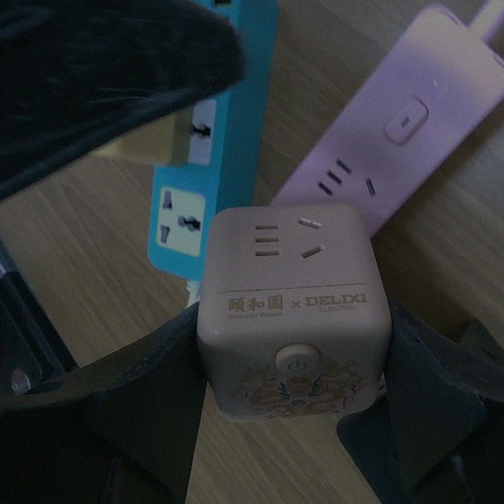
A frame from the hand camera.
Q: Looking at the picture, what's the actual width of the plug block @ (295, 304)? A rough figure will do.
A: About 54 millimetres.
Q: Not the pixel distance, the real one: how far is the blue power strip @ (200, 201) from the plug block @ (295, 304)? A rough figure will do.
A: About 125 millimetres.
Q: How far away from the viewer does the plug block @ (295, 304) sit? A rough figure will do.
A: About 117 millimetres.
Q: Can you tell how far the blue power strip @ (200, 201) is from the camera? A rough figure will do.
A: About 220 millimetres.
